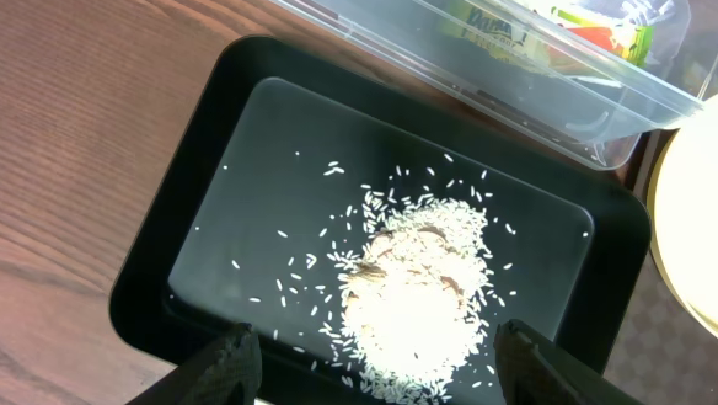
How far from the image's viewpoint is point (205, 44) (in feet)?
0.882

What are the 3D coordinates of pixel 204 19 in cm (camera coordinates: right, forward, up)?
(-10.3, 27.0, 12.3)

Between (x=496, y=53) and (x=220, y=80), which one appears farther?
(x=220, y=80)

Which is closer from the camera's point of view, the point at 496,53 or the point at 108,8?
the point at 496,53

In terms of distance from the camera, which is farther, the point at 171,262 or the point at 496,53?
the point at 171,262

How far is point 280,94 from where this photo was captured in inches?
10.42

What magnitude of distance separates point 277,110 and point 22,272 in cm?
19.0

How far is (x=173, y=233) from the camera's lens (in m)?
0.256

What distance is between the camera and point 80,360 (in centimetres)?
25.5

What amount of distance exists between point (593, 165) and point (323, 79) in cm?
19.0

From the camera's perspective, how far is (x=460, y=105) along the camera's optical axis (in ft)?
0.876

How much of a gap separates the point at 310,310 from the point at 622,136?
222mm

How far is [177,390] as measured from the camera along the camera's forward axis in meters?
0.064

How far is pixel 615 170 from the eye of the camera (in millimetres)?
265

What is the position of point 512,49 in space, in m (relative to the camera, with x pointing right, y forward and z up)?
(0.078, 0.200, 0.078)

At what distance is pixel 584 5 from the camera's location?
25.8cm

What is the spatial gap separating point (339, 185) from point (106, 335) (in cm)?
17.5
